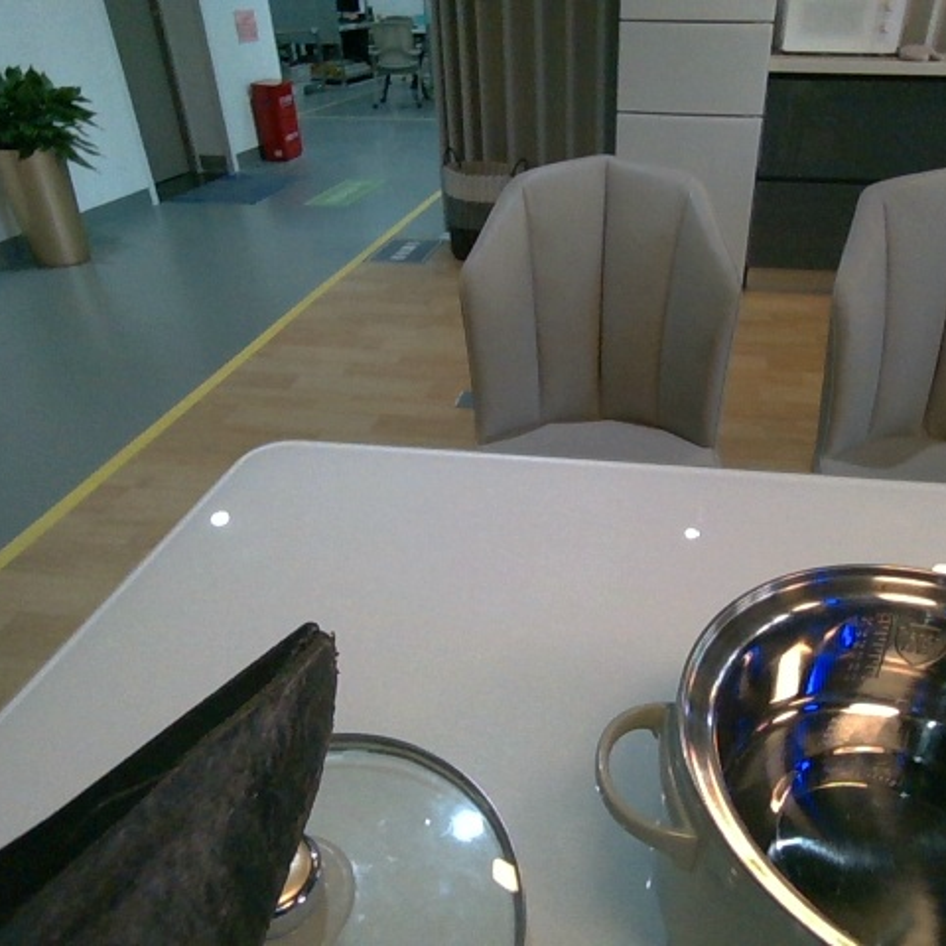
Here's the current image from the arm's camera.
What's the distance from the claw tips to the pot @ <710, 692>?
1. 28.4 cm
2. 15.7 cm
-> 1.
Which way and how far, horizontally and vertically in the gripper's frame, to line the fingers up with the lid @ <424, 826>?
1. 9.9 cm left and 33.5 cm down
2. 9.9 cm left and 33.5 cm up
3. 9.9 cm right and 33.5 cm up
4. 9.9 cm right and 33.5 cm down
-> 1.
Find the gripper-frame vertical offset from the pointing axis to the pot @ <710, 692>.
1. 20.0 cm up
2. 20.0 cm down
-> 2.
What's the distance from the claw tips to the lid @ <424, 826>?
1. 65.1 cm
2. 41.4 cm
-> 2.
